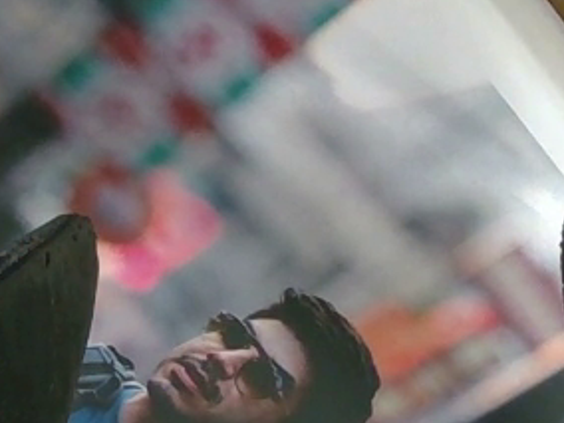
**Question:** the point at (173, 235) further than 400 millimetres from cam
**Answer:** no

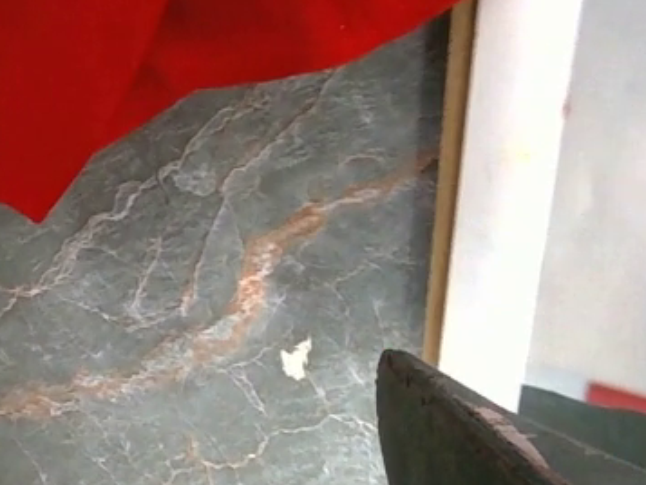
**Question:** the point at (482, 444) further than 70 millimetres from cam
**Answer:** yes

